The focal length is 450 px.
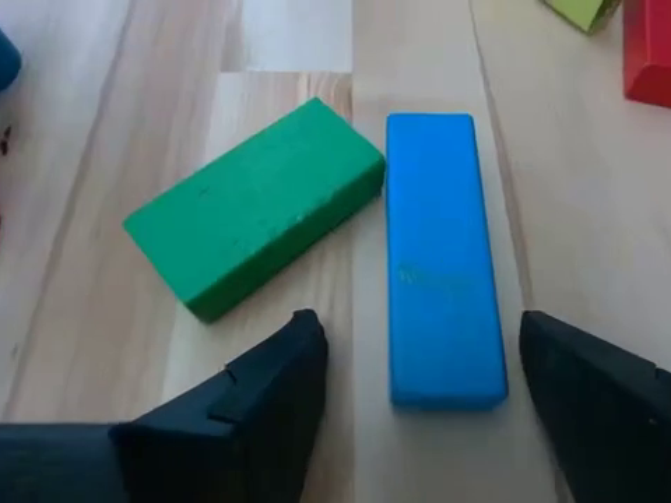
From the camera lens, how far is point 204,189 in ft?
0.345

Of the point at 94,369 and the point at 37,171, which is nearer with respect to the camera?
the point at 94,369

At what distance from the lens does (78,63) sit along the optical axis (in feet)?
0.472

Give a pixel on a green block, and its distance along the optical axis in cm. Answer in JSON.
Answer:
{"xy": [257, 203], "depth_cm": 10.3}

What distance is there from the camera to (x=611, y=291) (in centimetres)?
10.5

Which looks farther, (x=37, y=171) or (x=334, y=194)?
(x=37, y=171)

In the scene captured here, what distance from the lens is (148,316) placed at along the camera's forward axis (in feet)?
0.355

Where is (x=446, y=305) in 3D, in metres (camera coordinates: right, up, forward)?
(0.023, -0.011, 0.091)

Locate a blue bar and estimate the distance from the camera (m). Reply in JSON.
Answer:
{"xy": [445, 259], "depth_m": 0.096}

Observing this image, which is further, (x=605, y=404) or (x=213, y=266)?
(x=213, y=266)

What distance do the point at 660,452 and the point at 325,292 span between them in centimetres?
7.2

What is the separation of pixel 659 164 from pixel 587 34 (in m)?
0.054

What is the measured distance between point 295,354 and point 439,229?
4.1cm

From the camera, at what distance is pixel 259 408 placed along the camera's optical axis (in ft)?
0.214

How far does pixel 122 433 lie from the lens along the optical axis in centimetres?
3.8

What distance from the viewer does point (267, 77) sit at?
139 millimetres

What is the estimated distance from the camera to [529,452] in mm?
91

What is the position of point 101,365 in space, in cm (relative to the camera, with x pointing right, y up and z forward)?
(-5.1, -2.5, 10.4)

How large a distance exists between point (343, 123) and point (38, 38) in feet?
0.348
